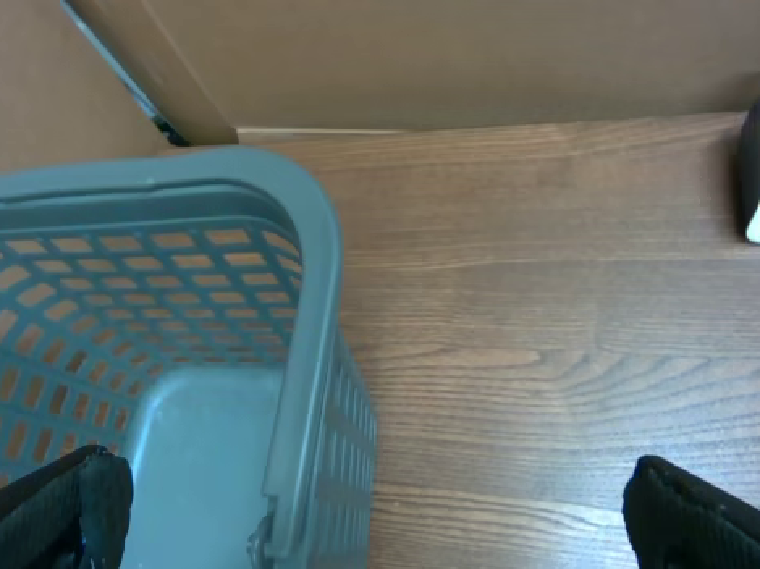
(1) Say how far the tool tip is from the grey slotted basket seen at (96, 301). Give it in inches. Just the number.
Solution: 14.0
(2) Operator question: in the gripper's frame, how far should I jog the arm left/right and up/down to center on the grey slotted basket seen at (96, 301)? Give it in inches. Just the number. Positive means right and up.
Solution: -8.0, -4.1
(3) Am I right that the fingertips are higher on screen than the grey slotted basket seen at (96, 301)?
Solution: no
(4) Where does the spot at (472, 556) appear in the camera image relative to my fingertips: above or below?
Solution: below
